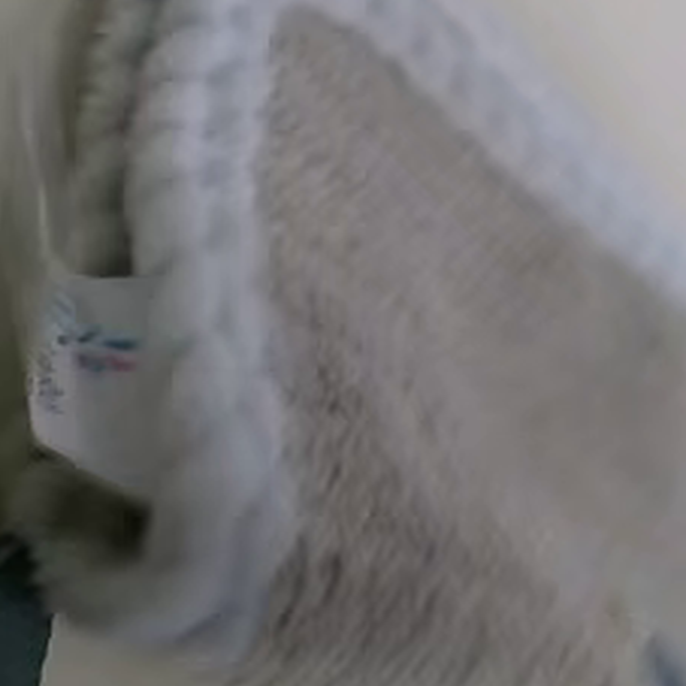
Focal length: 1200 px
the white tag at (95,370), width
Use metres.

About 0.010m

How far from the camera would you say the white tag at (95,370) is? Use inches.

About 3.5in

